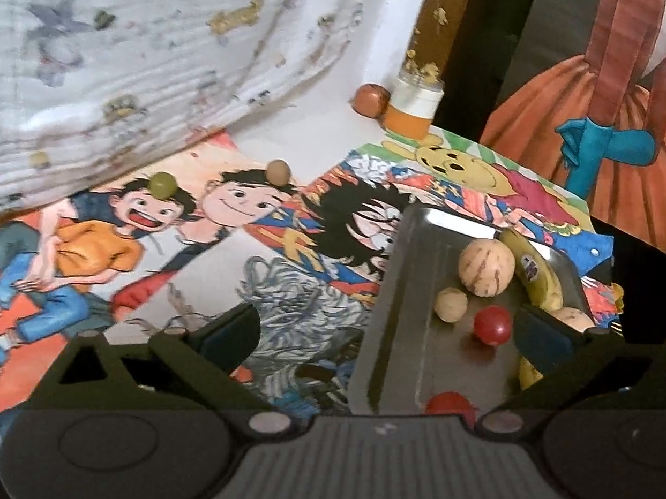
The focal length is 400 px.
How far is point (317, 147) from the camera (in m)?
0.54
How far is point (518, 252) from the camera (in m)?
0.40
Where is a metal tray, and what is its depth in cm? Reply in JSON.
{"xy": [413, 355], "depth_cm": 27.2}
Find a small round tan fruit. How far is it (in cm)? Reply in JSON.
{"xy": [452, 302], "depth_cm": 30.5}
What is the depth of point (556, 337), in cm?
10.4
